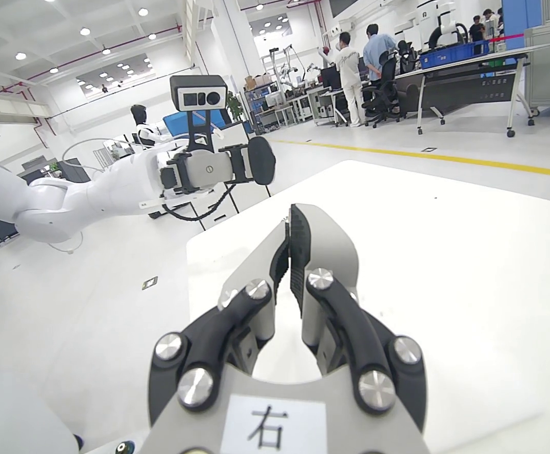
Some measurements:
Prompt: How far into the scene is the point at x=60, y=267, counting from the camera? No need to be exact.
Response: 332 centimetres.

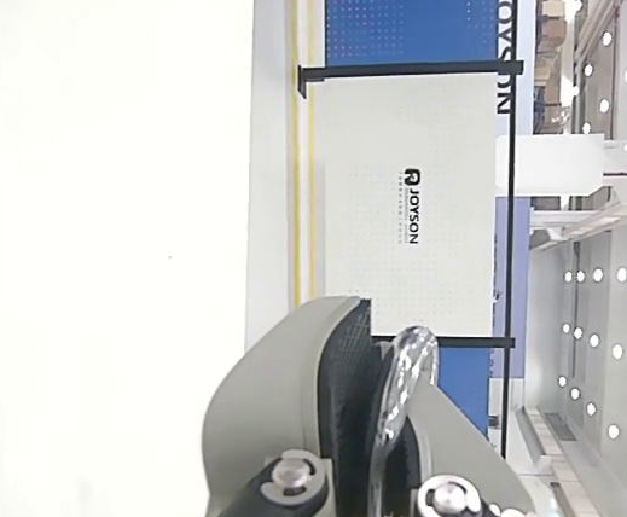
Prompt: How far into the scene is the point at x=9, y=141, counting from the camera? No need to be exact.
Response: 32 centimetres.

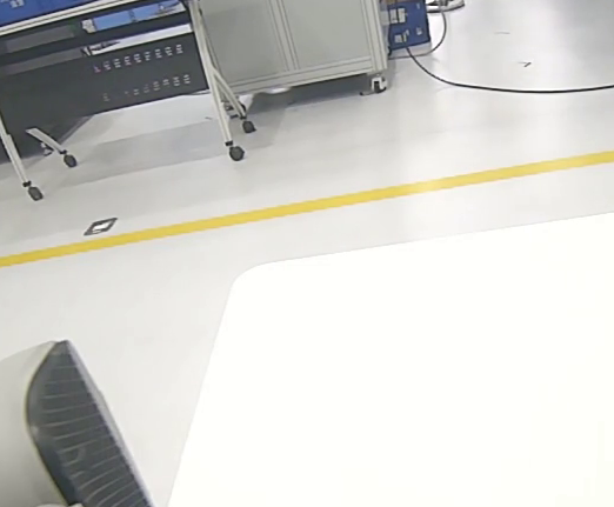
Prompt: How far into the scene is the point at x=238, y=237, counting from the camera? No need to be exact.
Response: 223 centimetres.

